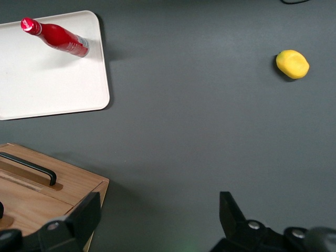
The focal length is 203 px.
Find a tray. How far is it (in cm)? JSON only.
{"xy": [42, 84], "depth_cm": 58.2}
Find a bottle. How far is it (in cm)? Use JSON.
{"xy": [59, 39], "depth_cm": 43.2}
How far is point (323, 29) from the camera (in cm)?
51.2
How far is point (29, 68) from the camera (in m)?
0.578
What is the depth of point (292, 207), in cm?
57.9
